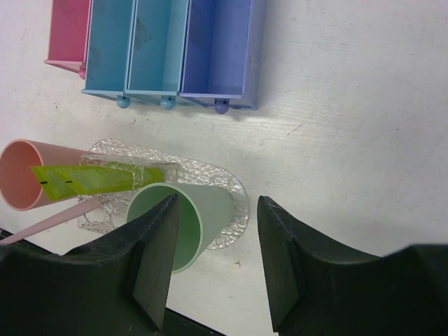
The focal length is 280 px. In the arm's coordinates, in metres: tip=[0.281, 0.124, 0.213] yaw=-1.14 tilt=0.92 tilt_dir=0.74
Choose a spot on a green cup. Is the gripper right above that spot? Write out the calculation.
Green cup: pixel (207, 206)
Where the gripper would land: (280, 180)
Gap right in the image ~ -0.054 m
Gap up in the image ~ -0.020 m
Image right, in the arm's axes = (cos(yaw), sin(yaw)) = (cos(-1.14), sin(-1.14)) = (0.418, -0.909)
Image up, in the arm's axes = (-sin(yaw), cos(yaw)) = (0.909, 0.418)
Move = gap right * image right + gap up * image up = -0.054 * (0.418, -0.909) + (-0.020) * (0.909, 0.418) = (-0.041, 0.041) m
Target = tip + move = (0.281, 0.124) + (-0.041, 0.041) = (0.240, 0.165) m
Distance to move = sqrt((-0.041)**2 + 0.041**2) = 0.058 m
Lined up (within 0.02 m)? 0.058 >= 0.02, so no
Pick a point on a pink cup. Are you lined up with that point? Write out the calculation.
Pink cup: pixel (21, 190)
Where the gripper would land: (280, 180)
Gap right in the image ~ -0.323 m
Gap up in the image ~ -0.016 m
Image right, in the arm's axes = (cos(yaw), sin(yaw)) = (cos(-1.14), sin(-1.14)) = (0.418, -0.909)
Image up, in the arm's axes = (-sin(yaw), cos(yaw)) = (0.909, 0.418)
Move = gap right * image right + gap up * image up = -0.323 * (0.418, -0.909) + (-0.016) * (0.909, 0.418) = (-0.150, 0.287) m
Target = tip + move = (0.281, 0.124) + (-0.150, 0.287) = (0.131, 0.411) m
Distance to move = sqrt((-0.150)**2 + 0.287**2) = 0.324 m
Lined up (within 0.02 m)? 0.324 >= 0.02, so no
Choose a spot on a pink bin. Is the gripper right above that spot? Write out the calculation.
Pink bin: pixel (68, 31)
Where the gripper would land: (280, 180)
Gap right in the image ~ -0.304 m
Gap up in the image ~ 0.218 m
Image right, in the arm's axes = (cos(yaw), sin(yaw)) = (cos(-1.14), sin(-1.14)) = (0.418, -0.909)
Image up, in the arm's axes = (-sin(yaw), cos(yaw)) = (0.909, 0.418)
Move = gap right * image right + gap up * image up = -0.304 * (0.418, -0.909) + 0.218 * (0.909, 0.418) = (0.071, 0.367) m
Target = tip + move = (0.281, 0.124) + (0.071, 0.367) = (0.352, 0.491) m
Distance to move = sqrt(0.071**2 + 0.367**2) = 0.374 m
Lined up (within 0.02 m)? 0.374 >= 0.02, so no
